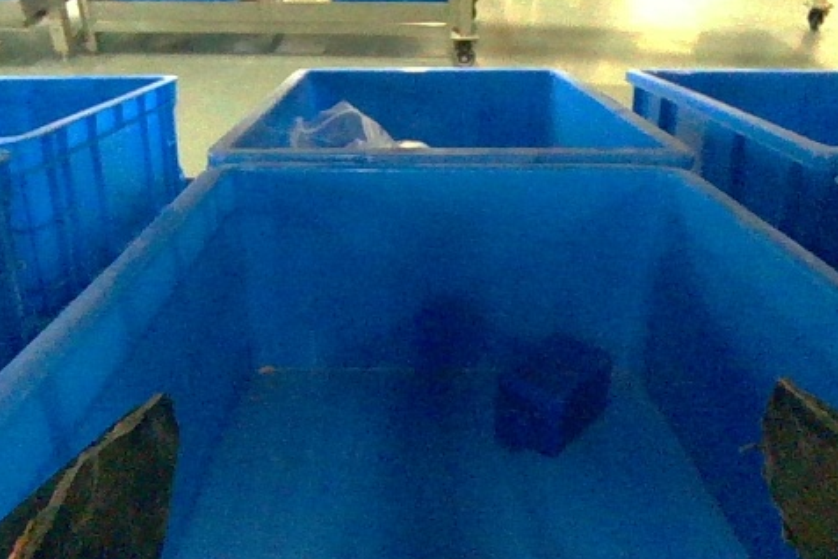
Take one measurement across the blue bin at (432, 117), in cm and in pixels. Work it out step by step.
Real size ≈ 34.1 cm
Edges: (248, 117), (638, 117)
Size in the image = 638 - 248 = 390 px
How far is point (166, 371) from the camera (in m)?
0.346
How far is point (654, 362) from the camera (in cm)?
47.9
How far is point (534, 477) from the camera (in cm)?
42.2
